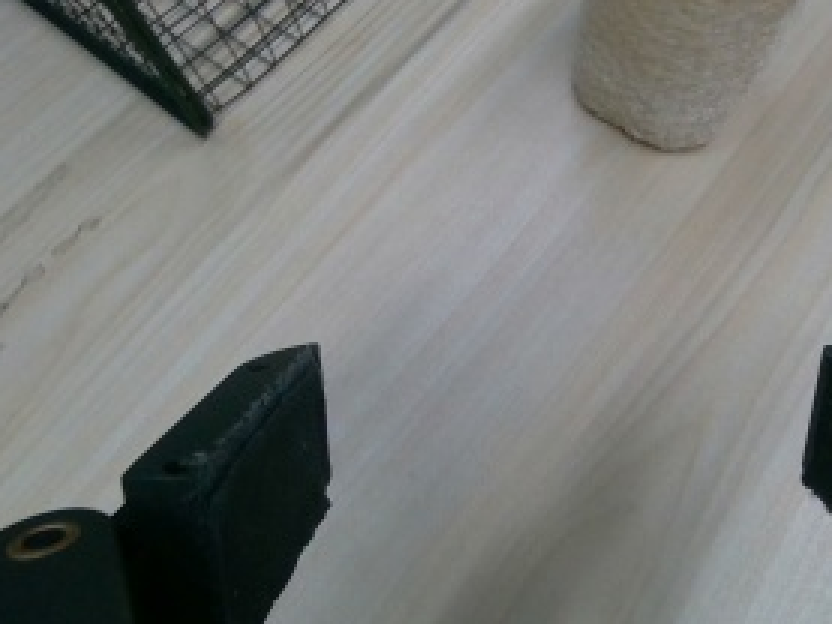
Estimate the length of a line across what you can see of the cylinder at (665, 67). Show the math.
True size ~ 5.5 cm
Endpoints: (575, 67), (761, 67)
Size in the image = 761 - 575 = 186 px
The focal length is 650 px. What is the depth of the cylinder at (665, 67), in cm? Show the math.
Depth = focal length * true size / size in the image = 650 * 5.5 / 186 = 19.2 cm
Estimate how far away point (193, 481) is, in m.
0.064
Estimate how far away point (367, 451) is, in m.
0.184
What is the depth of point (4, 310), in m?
0.208
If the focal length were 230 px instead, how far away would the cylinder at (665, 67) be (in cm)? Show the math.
Depth = focal length * true size / size in the image = 230 * 5.5 / 186 = 6.8 cm
